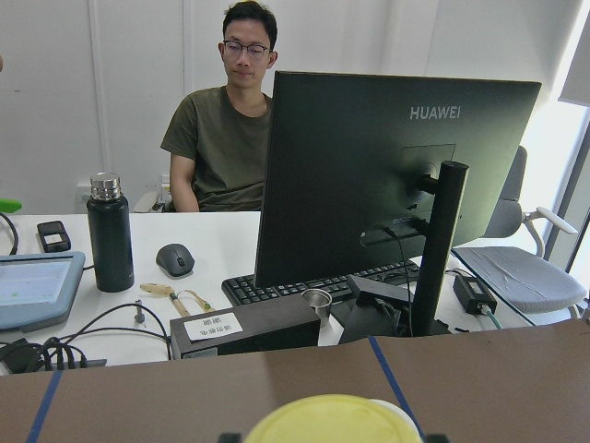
(1) wondering how long the dark bottle @ (107, 205) is
Solution: Best guess, 0.229 m.
(2) Which one is deeper in the image, the cup @ (318, 299) or the black monitor @ (355, 138)?
Solution: Farther: the cup
(3) distance from the cup @ (318, 299) to the black monitor @ (355, 138)?
Solution: approx 0.334 m
(4) Can you tell how far the dark bottle @ (107, 205) is from the camera?
Solution: 0.760 m or so.
